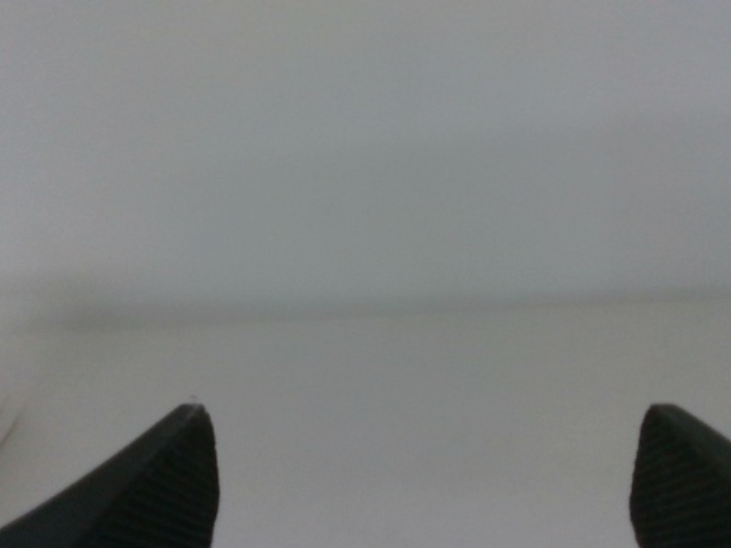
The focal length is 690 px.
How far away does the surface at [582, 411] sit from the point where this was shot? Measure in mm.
Estimated at 533 mm.
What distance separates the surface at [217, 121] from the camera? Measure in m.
0.585 m from the camera.
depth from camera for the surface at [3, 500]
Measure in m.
I'd estimate 0.607 m.
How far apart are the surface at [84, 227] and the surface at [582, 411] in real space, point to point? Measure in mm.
Roughly 520 mm.
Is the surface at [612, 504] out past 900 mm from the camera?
No.
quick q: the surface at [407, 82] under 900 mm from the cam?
Yes.
